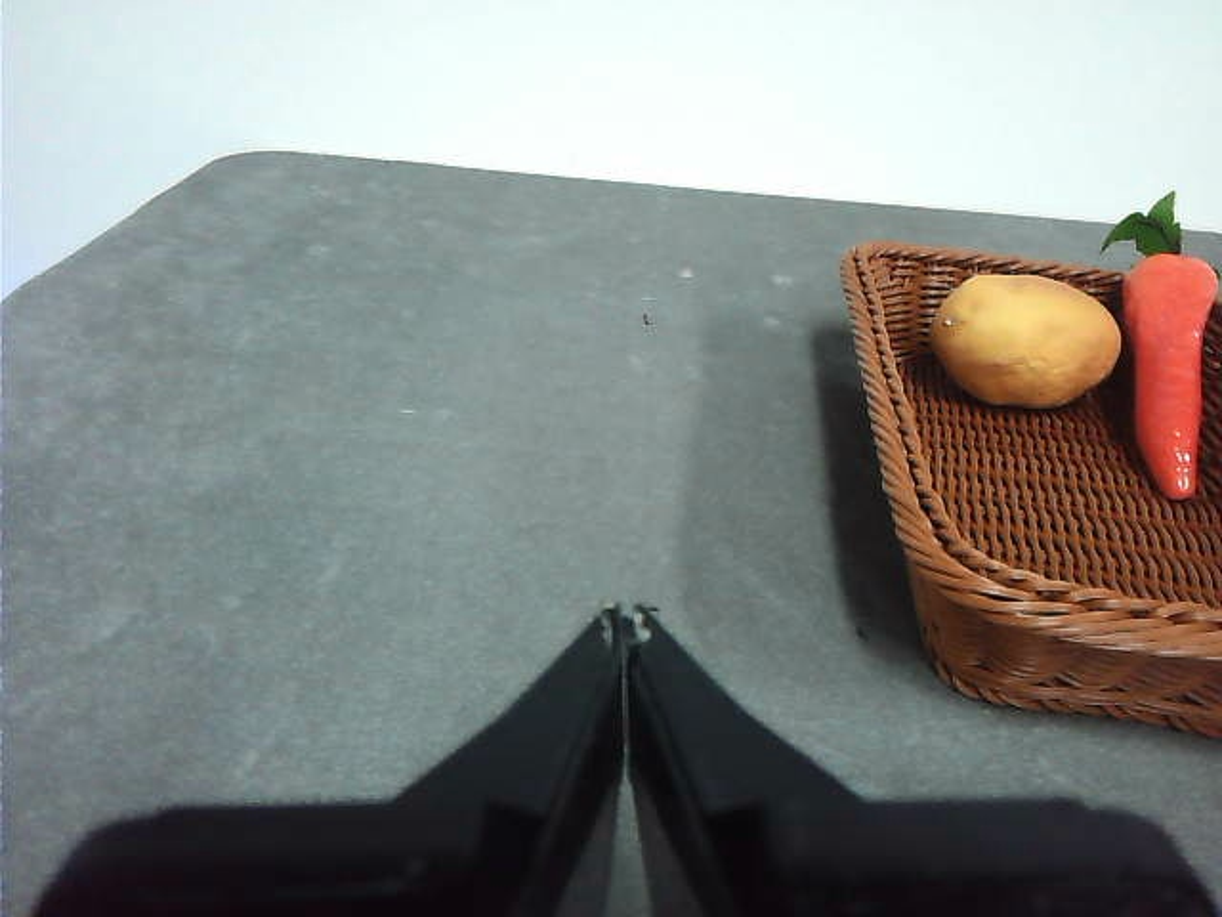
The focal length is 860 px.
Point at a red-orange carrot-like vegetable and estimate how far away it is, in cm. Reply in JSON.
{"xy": [1169, 365], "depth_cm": 38.7}
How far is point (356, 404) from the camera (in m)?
0.392
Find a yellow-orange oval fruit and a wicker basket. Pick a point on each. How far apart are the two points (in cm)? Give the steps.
Yellow-orange oval fruit: pixel (1026, 342), depth ~ 38.1 cm
Wicker basket: pixel (993, 633), depth ~ 24.9 cm
Gap across the image ~ 12.3 cm
Depth gap = 38.1 - 24.9 = 13.2 cm
Total distance = sqrt(gap across the image**2 + depth gap**2) = sqrt(12.3**2 + 13.2**2) = 18.0 cm
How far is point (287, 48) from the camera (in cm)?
67.4
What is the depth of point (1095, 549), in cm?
33.3
